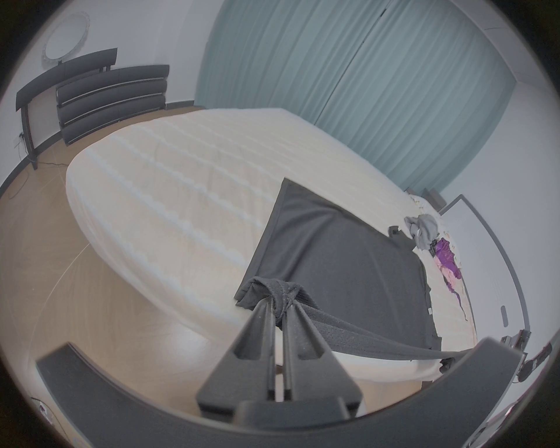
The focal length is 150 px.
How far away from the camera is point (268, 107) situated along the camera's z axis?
1410 mm

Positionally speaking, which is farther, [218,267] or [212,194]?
[212,194]

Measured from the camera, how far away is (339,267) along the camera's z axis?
0.269m

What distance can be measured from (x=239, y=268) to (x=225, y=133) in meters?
0.437

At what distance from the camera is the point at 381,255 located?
357 mm

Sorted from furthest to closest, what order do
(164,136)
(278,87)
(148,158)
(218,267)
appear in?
1. (278,87)
2. (164,136)
3. (148,158)
4. (218,267)

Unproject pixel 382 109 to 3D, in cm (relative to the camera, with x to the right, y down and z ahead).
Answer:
(99.0, -110.7, 106.2)

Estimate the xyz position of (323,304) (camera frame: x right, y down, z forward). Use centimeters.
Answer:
(6.6, 12.1, 20.9)

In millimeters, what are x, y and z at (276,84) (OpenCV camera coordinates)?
(-33, -1460, 1226)

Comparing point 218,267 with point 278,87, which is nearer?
point 218,267

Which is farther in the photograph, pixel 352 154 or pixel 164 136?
pixel 352 154

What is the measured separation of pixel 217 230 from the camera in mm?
220

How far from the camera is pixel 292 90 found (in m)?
1.224

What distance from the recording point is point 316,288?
0.221 m

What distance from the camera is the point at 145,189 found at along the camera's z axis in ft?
0.657

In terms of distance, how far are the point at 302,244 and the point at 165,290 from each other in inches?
8.77

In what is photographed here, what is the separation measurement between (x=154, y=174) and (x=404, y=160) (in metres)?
2.000

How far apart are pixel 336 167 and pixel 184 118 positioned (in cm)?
63.0

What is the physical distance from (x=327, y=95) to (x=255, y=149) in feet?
4.505

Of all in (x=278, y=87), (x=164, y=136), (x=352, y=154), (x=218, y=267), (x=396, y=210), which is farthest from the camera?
(x=278, y=87)

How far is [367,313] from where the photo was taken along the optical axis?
229mm

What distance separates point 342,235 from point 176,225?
12.86 inches

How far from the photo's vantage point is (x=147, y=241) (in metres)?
0.165
